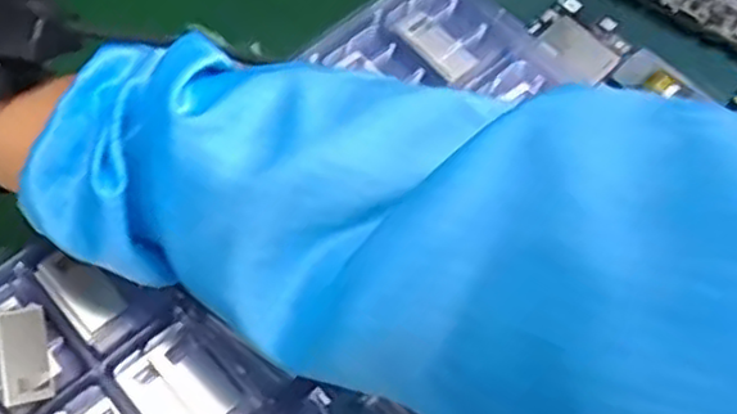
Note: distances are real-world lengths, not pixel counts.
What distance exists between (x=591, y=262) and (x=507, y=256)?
2.2 centimetres

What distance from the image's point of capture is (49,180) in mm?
301

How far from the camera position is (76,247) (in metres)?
0.308

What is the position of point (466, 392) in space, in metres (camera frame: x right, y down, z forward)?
(0.028, 0.056, 0.258)

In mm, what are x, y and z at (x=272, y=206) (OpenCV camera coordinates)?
(-31, 0, 272)

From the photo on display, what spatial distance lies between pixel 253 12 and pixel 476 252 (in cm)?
61.5

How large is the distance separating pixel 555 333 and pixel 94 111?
0.584ft

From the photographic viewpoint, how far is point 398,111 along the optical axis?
0.280 meters

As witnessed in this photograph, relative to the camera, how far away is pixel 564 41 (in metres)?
0.529

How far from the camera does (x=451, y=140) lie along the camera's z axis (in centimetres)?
27.3

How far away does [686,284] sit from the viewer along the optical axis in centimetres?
22.0

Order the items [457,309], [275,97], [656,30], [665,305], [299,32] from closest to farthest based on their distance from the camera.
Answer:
[665,305]
[457,309]
[275,97]
[656,30]
[299,32]

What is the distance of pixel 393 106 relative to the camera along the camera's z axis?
0.281m

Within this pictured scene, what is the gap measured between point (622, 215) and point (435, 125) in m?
0.066

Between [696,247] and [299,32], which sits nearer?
[696,247]

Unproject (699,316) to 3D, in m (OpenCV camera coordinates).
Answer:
(0.076, 0.026, 0.217)

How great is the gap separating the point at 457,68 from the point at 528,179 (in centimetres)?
23.9

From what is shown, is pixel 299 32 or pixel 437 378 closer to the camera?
pixel 437 378

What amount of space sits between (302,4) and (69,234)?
0.533 metres

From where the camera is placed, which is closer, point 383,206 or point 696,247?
point 696,247

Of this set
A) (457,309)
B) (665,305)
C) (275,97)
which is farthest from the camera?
(275,97)

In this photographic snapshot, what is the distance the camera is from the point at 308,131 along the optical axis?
0.275m

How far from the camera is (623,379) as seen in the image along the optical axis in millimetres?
225
